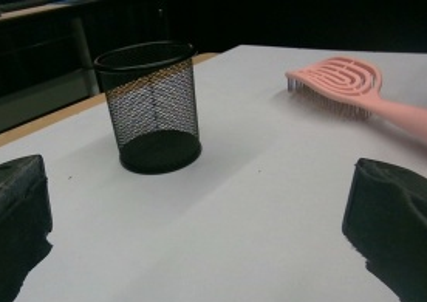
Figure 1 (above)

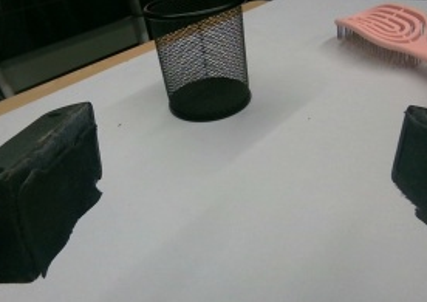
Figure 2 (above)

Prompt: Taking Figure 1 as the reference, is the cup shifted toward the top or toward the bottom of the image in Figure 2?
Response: toward the top

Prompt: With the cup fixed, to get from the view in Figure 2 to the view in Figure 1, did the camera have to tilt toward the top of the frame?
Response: yes

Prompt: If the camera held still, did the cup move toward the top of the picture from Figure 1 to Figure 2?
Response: yes

